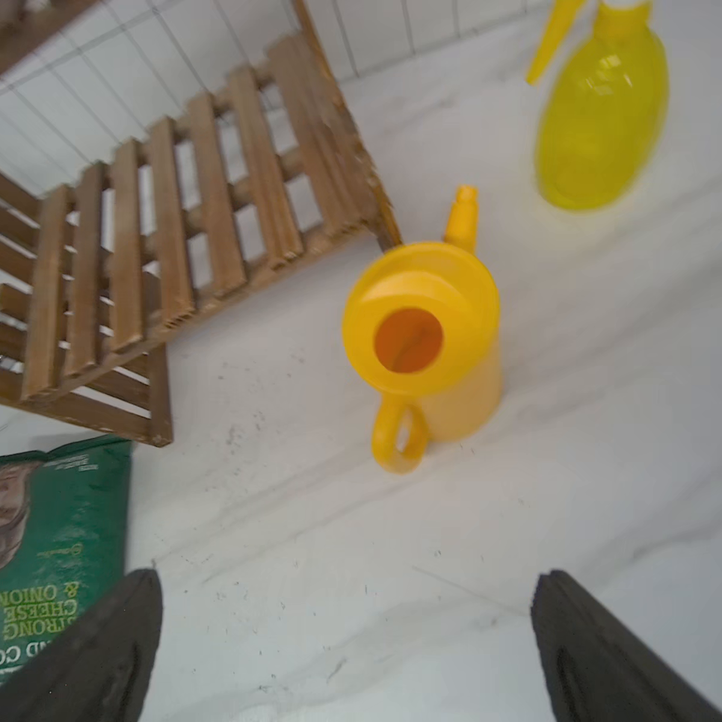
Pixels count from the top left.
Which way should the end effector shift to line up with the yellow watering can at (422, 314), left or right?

right

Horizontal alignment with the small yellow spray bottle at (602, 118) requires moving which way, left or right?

right

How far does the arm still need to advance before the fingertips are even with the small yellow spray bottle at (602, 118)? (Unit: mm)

263 mm

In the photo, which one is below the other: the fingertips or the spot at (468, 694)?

the spot at (468, 694)

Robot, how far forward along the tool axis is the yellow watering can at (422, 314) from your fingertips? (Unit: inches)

6.5 in

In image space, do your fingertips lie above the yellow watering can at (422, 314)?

no

